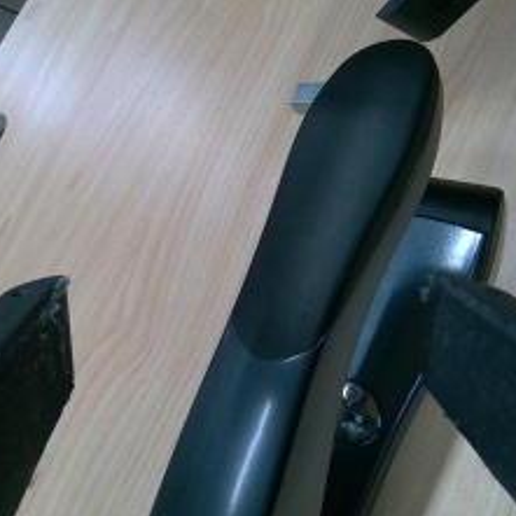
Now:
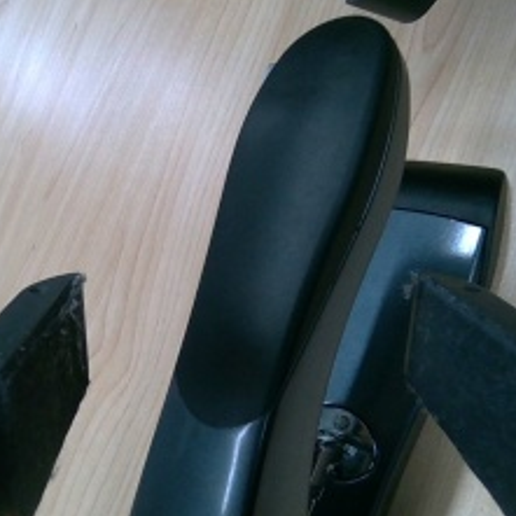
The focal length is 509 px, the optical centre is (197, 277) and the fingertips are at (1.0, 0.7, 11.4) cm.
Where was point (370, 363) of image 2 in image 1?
[377, 345]
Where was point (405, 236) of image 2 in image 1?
[416, 238]
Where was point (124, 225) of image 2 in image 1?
[149, 216]
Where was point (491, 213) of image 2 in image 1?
[491, 222]
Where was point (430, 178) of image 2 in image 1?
[439, 191]
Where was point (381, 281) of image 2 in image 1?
[392, 275]
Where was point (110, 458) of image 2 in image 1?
[123, 427]
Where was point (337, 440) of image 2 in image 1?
[346, 406]
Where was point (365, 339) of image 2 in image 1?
[375, 325]
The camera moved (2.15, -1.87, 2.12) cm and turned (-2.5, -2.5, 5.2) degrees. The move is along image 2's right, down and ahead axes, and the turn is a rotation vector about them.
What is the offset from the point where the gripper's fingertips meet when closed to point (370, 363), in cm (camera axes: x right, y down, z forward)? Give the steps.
Match in image 1: (377, 345)
Lens distortion: small
Corrected for the turn = (377, 345) rotated by (2.5, 2.5, -5.2) degrees = (406, 306)
Disparity in y = 306 - 363 = -57 px
Pixels from centre = 306 - 277 = 29 px
Depth = (focal length * move down - pixels from centre * move ahead) / disparity = (509 * (-1.87) - 29 * 2.12) / (-57) = (-951.83 - 61.48) / (-57) = -1013.31 / (-57) = 17.8 cm
Right of the camera = (x - centre x) * depth / focal length = (370 - 197) * 17.8 / 509 = 6.0 cm
Down from the camera = (y - centre y) * depth / focal length = (363 - 277) * 17.8 / 509 = 3.0 cm
Offset = (right, down, depth) - fingertips = (6.0, 3.0, 17.8) - (1.0, 0.7, 11.4) = (5.0, 2.3, 6.4) cm
Would the fingertips close on that exact spot? no
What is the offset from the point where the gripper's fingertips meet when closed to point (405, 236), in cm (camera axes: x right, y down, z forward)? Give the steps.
Match in image 1: (416, 238)
Lens distortion: small
Corrected for the turn = (416, 238) rotated by (2.5, 2.5, -5.2) degrees = (438, 193)
Disparity in y = 193 - 236 = -43 px
Pixels from centre = 193 - 277 = -84 px
Depth = (focal length * move down - pixels from centre * move ahead) / disparity = (509 * (-1.87) - (-84) * 2.12) / (-43) = (-951.83 - (-178.08)) / (-43) = -773.75 / (-43) = 18.0 cm
Right of the camera = (x - centre x) * depth / focal length = (405 - 197) * 18.0 / 509 = 7.4 cm
Down from the camera = (y - centre y) * depth / focal length = (236 - 277) * 18.0 / 509 = -1.4 cm
Offset = (right, down, depth) - fingertips = (7.4, -1.4, 18.0) - (1.0, 0.7, 11.4) = (6.4, -2.1, 6.6) cm
Would the fingertips close on that exact spot? no
